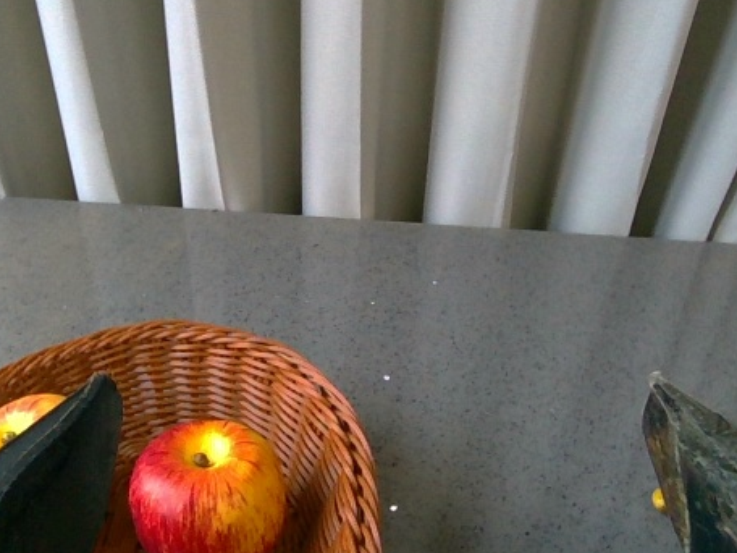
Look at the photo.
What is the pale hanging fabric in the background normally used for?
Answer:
Covering a window
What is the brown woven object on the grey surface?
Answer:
A wicker basket
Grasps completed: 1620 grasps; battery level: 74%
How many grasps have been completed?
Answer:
1620 grasps have been completed.
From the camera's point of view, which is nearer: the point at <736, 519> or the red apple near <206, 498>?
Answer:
point at <736, 519>
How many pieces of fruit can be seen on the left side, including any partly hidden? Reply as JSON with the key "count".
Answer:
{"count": 2}
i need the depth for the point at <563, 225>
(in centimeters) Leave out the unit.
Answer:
71.4
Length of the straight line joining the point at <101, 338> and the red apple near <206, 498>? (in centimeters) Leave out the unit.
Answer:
15.7
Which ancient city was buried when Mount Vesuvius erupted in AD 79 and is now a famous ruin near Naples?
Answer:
The city was Pompeii.
